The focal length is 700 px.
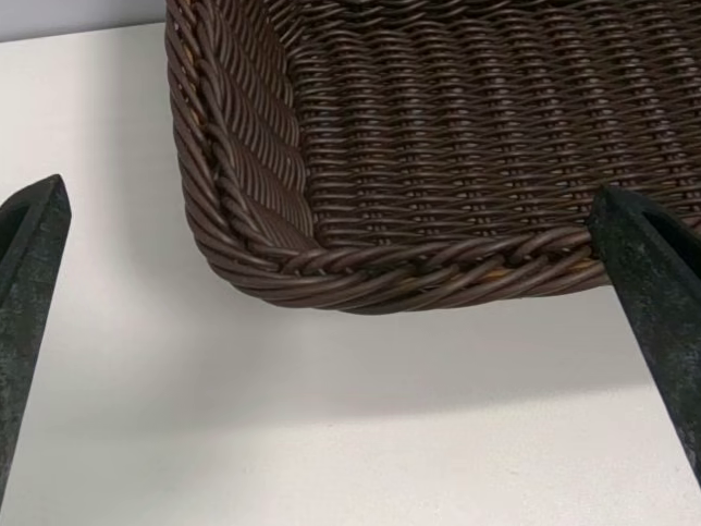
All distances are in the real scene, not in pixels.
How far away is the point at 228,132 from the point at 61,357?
130mm

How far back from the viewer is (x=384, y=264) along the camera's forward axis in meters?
0.191

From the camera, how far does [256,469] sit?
0.266 m

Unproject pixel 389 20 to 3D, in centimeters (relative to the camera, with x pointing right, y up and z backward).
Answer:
(1.8, 11.7, -33.4)

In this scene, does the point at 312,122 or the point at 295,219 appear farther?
the point at 312,122

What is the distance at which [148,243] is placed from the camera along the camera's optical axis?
0.990 ft

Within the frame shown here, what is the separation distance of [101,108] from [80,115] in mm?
11

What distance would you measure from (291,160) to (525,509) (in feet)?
0.513

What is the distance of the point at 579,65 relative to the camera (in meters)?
0.325

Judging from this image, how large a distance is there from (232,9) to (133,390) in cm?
15.3

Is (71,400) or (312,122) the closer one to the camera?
(71,400)

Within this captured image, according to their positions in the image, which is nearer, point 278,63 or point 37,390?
point 37,390

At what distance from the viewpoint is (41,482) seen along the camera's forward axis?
26.2 cm

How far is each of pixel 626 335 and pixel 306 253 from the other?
0.156 meters

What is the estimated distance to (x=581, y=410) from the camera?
10.89 inches

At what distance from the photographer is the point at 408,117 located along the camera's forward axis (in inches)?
12.27

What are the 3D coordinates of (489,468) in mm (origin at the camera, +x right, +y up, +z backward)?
(49, -74, -267)

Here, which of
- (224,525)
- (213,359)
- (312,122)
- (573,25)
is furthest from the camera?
(573,25)

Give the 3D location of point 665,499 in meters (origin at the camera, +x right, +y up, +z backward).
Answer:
(0.109, -0.082, -0.265)

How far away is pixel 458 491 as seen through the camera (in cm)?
26.4

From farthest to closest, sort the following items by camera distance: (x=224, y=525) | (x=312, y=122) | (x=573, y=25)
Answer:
(x=573, y=25) > (x=312, y=122) > (x=224, y=525)

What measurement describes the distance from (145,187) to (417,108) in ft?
0.421

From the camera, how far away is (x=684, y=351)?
99 millimetres
